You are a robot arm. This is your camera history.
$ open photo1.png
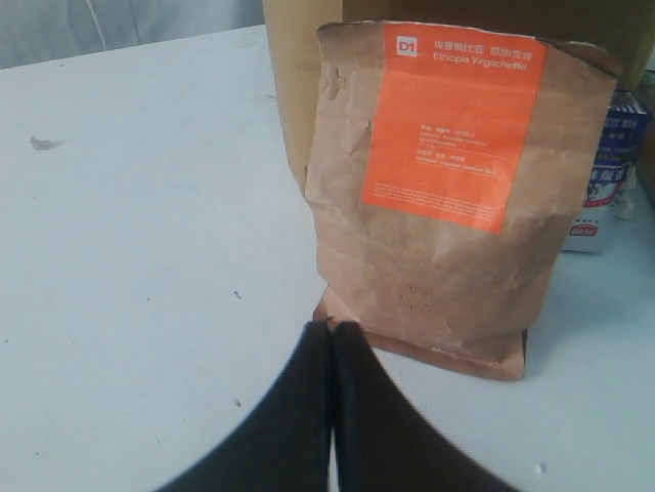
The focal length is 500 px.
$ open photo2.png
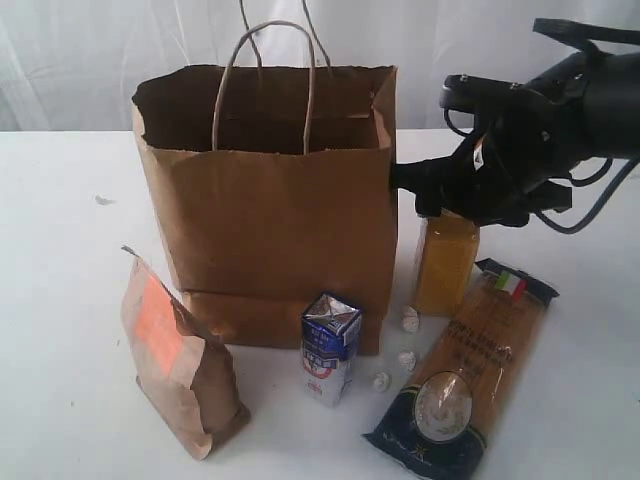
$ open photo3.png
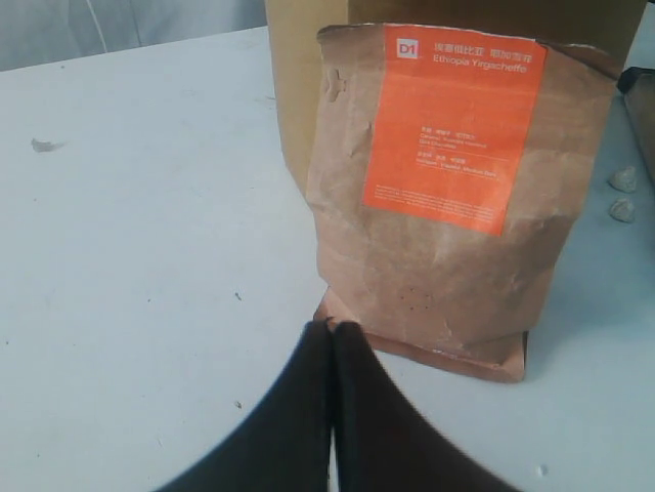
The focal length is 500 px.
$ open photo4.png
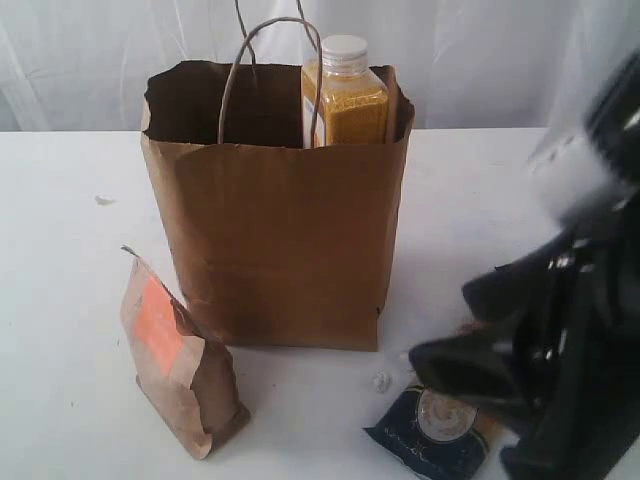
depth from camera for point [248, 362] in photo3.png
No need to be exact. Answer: 304 millimetres.
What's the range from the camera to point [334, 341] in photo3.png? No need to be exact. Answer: 105 millimetres.
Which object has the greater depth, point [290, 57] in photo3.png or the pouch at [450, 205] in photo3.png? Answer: Point [290, 57] in photo3.png.
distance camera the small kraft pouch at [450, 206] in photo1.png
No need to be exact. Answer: 223 millimetres.
